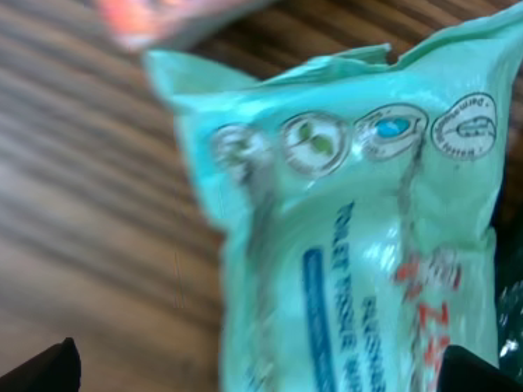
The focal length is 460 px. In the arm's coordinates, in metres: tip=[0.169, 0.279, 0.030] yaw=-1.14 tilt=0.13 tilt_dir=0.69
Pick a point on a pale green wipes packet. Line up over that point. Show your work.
Pale green wipes packet: at (344, 153)
Going straight down, the gripper lands at: (260, 327)
Error right in the image ≈ 0.017 m
Error up in the image ≈ 0.043 m
Image right, in the arm's axes = (cos(yaw), sin(yaw)) = (cos(-1.14), sin(-1.14)) = (0.418, -0.909)
Image up, in the arm's axes = (-sin(yaw), cos(yaw)) = (0.909, 0.418)
Move = error right · image right + error up · image up = 0.017 · (0.418, -0.909) + 0.043 · (0.909, 0.418) = (0.046, 0.003) m
Goal = tip + move = (0.169, 0.279) + (0.046, 0.003) = (0.215, 0.282) m
Length of the move = √(0.046² + 0.003²) = 0.046 m
Already lined up (within 0.02 m)? 0.046 ≥ 0.02, so no
